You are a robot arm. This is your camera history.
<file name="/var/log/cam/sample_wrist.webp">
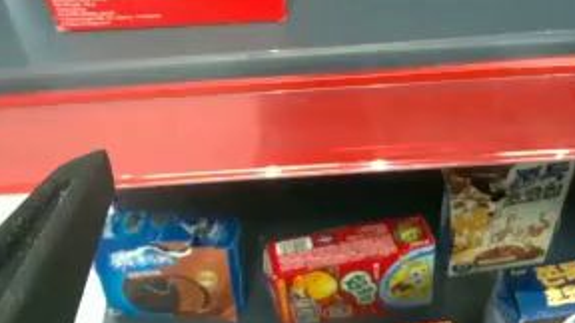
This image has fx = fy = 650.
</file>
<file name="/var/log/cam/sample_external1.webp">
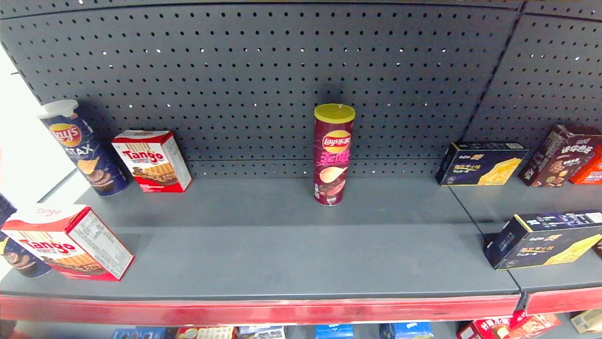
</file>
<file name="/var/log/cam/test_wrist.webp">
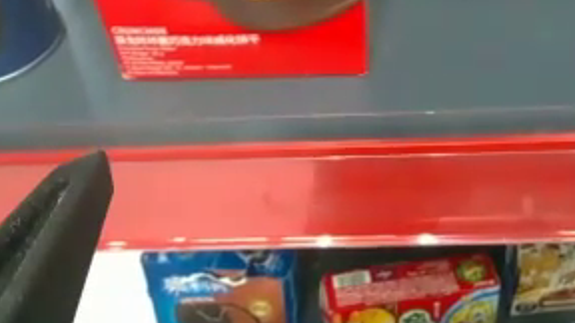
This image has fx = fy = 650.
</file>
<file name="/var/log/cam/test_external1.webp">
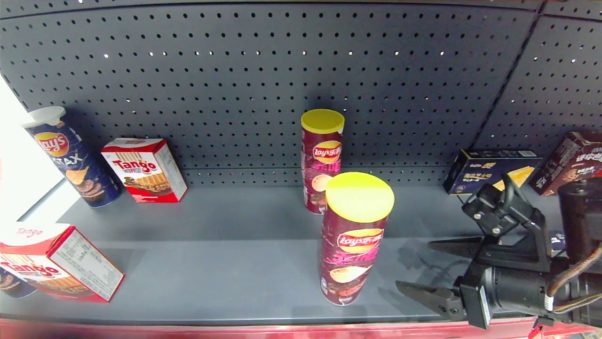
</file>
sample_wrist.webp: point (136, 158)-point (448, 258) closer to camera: Point (136, 158)
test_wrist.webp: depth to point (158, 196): 0.203 meters
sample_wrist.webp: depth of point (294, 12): 0.237 meters
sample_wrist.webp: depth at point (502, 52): 0.223 meters
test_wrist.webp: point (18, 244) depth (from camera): 0.098 meters
